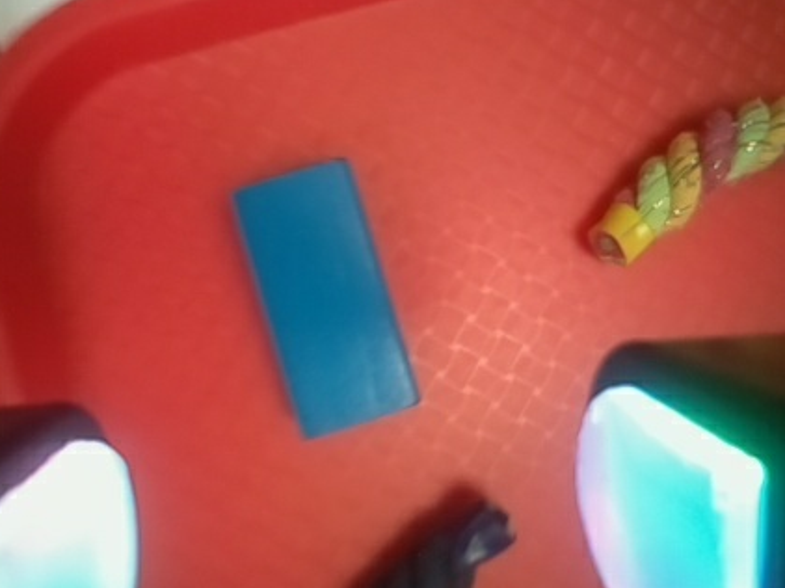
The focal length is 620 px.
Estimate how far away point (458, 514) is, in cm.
15.4
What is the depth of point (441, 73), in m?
0.163
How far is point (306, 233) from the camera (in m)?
0.141
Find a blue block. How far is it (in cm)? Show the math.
Location: (304, 226)
Opposite edges: (287, 176), (362, 421)
Apparent size = √((362 - 287)² + (421 - 176)²) = 256 px
Physical size ≈ 5.9 cm
Distance = focal length × physical size / apparent size = 620 × 5.9 / 256 = 14.3 cm
